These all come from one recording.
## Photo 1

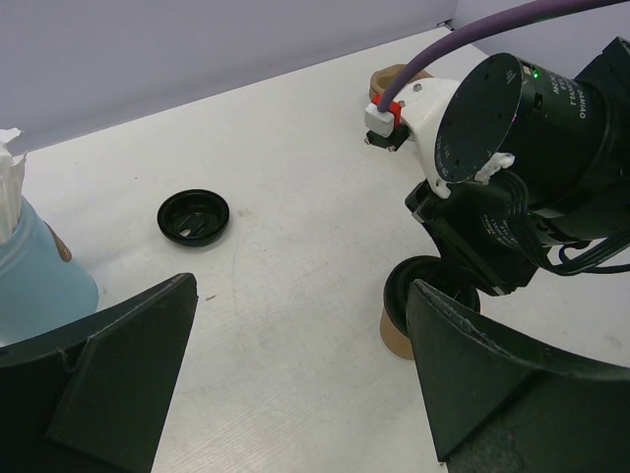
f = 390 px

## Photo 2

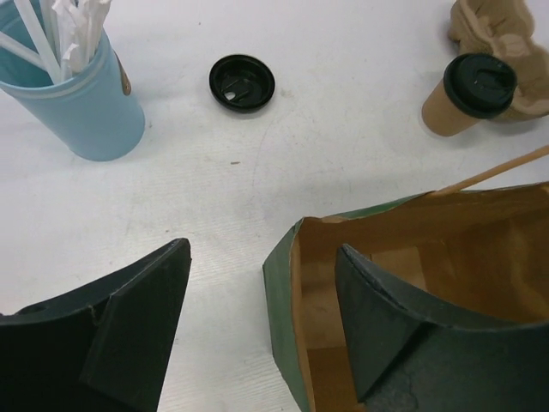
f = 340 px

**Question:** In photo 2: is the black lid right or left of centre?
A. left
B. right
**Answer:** B

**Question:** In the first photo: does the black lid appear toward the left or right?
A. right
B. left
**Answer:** B

